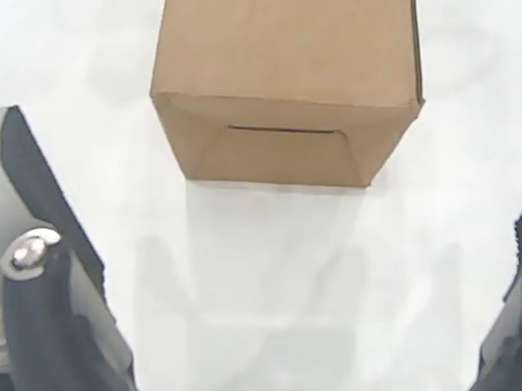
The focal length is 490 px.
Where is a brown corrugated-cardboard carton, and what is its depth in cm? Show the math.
Location: (285, 70)
Edges: (161, 20), (416, 32)
Apparent span = √((416 - 161)² + (32 - 20)²) = 255 px
Real span ≈ 8.1 cm
Distance = focal length × real span / apparent span = 490 × 8.1 / 255 = 15.6 cm
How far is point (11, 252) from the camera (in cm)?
7.8
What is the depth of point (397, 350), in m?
0.180
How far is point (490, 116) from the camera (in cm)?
24.3
